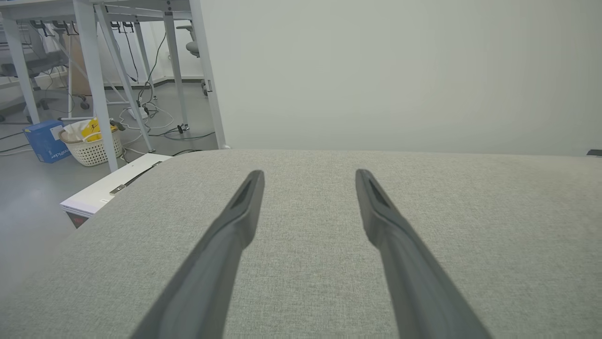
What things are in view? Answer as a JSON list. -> ["gripper fingers", "grey fabric-like surface", "white panel", "white table", "basket", "blue box", "cables", "office chair"]
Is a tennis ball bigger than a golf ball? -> Yes, a tennis ball is bigger than a golf ball.
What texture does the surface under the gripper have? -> woven, fabric-like, finely speckled
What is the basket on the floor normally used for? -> holding or storing things
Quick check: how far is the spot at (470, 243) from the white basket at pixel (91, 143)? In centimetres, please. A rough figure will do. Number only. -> 161
